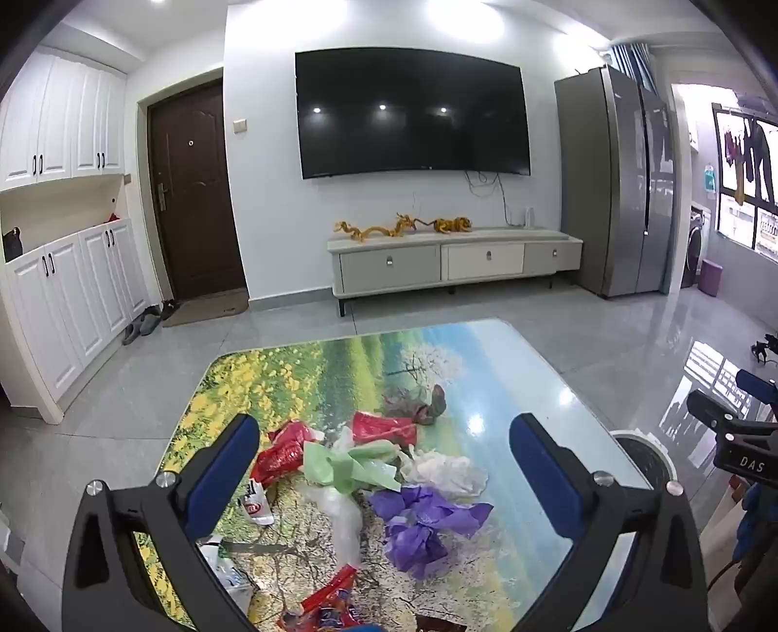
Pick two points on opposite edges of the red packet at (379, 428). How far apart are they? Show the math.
True size ≈ 7.0 cm
Endpoints: (351, 427), (416, 431)
Size in the image = √((416 - 351)² + (431 - 427)²) = 65 px
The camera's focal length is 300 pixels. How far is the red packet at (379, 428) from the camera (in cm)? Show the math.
Depth = focal length × true size / size in the image = 300 × 7.0 / 65 = 32.3 cm
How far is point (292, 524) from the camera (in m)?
0.24
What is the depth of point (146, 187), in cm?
175.6
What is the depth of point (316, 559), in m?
0.20
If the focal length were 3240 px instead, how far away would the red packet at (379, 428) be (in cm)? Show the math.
Depth = focal length × true size / size in the image = 3240 × 7.0 / 65 = 348.9 cm
